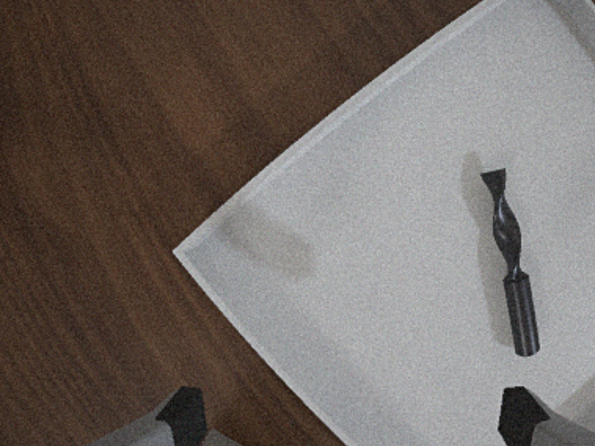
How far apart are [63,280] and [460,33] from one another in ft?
0.760

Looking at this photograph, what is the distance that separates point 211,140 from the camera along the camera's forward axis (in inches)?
7.53

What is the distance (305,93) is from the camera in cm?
18.4

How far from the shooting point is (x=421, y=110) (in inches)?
6.94

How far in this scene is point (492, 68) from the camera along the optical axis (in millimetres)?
170

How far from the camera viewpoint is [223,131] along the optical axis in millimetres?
190

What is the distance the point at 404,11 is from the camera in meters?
0.176

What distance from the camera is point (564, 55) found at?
0.542ft

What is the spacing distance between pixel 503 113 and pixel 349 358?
0.432 ft

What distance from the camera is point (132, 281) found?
20.2 cm

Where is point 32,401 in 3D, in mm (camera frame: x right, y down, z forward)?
(-169, 108, 219)

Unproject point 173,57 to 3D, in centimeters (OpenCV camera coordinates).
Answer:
(-6.0, -7.8, 19.0)
